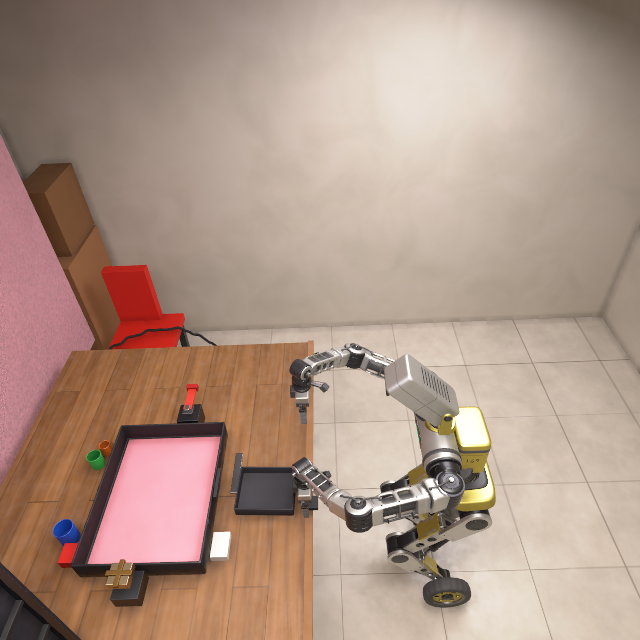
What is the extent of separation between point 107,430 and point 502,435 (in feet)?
7.093

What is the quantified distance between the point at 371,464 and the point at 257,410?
0.936 m

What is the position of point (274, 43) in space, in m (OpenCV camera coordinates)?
(-0.229, -1.392, 2.521)

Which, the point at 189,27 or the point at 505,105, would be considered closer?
the point at 189,27

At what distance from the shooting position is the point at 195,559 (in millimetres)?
1739

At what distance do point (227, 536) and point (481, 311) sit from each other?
8.435 feet

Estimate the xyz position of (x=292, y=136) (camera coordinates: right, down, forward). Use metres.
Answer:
(-0.155, -1.037, 2.829)

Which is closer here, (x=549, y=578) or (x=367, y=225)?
(x=549, y=578)

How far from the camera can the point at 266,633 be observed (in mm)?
1567

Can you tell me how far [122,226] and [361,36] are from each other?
71.64 inches

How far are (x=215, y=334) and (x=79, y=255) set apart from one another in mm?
1141

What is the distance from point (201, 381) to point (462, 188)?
75.42 inches

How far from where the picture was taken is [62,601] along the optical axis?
1.666 meters

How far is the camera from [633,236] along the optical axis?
327.3 cm

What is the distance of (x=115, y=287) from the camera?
2.916m

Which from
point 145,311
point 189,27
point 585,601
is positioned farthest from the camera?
point 145,311

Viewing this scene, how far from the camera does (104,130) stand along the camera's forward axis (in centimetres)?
279.9

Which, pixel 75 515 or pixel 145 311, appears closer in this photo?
pixel 75 515

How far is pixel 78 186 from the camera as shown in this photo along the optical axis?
2993 mm

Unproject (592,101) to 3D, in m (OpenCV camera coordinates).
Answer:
(1.478, -1.185, 2.716)

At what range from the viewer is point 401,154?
2901mm

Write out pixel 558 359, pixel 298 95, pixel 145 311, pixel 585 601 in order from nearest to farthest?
pixel 585 601, pixel 298 95, pixel 145 311, pixel 558 359

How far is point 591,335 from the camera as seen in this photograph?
3569mm
